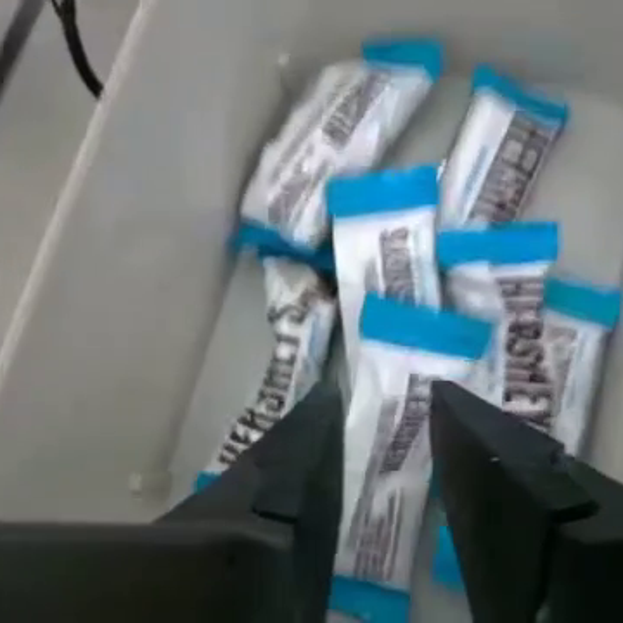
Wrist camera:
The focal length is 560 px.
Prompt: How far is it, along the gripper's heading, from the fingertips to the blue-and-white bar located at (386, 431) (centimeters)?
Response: 2.0 cm.

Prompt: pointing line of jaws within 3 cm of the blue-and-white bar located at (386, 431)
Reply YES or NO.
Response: YES.

